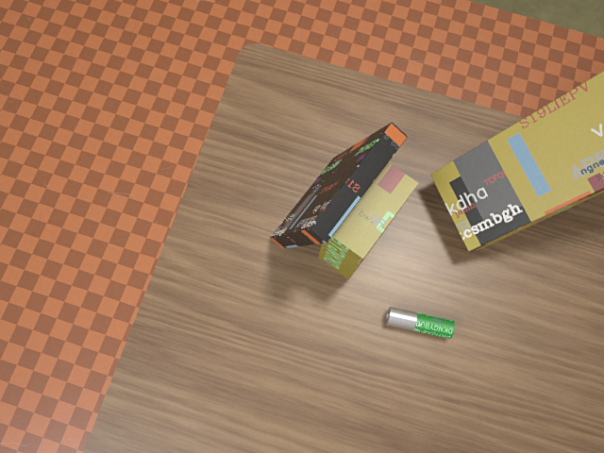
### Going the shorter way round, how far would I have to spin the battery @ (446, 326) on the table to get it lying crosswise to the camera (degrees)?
~12°

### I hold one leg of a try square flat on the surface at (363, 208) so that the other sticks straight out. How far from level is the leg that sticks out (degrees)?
~90°

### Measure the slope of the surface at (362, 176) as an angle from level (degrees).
~18°

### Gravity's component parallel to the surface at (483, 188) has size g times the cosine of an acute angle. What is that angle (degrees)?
~47°

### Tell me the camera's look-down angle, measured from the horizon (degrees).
~74°

